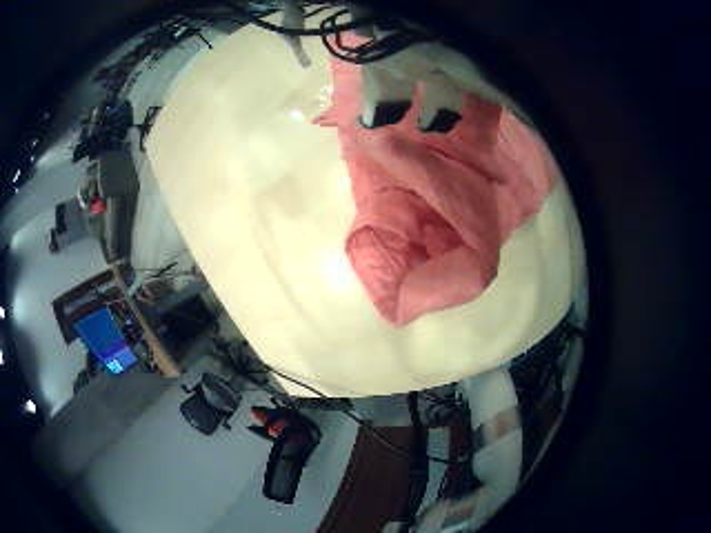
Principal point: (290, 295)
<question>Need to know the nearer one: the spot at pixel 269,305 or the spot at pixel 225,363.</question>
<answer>the spot at pixel 269,305</answer>
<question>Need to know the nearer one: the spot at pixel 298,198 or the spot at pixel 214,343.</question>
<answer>the spot at pixel 298,198</answer>
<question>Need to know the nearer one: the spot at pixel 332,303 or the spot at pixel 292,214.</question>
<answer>the spot at pixel 292,214</answer>
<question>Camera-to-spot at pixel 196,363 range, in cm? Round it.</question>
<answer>200 centimeters</answer>
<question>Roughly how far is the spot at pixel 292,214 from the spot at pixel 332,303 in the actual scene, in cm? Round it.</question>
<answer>12 centimeters</answer>
